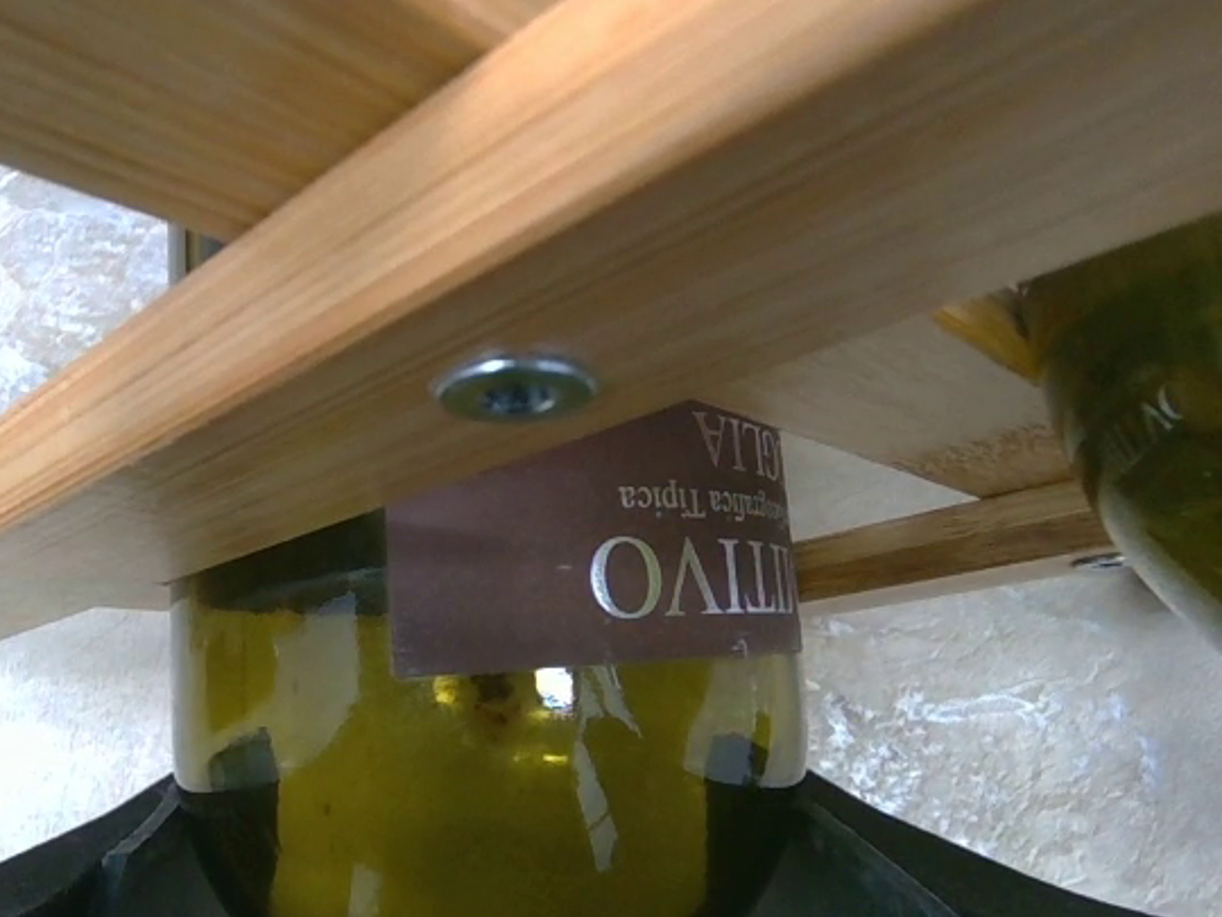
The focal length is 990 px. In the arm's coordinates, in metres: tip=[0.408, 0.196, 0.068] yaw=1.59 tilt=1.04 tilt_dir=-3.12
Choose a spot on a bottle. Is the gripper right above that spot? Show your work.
Bottle: at (487, 800)
Spot straight below the gripper: (493, 759)
Offset right in the picture ~ 0.000 m
Offset up in the picture ~ -0.007 m
Picture right, in the arm's axes = (cos(yaw), sin(yaw)) = (cos(1.59), sin(1.59)) = (-0.019, 1.000)
Picture up, in the arm's axes = (-sin(yaw), cos(yaw)) = (-1.000, -0.019)
Move = offset right * picture right + offset up * picture up = 0.000 * (-0.019, 1.000) + (-0.007) * (-1.000, -0.019) = (0.007, 0.000) m
New position = tip + move = (0.408, 0.196) + (0.007, 0.000) = (0.415, 0.196) m
Distance to move = sqrt(0.007**2 + 0.000**2) = 0.007 m
Lined up (within 0.02 m)? 0.007 < 0.02, so yes
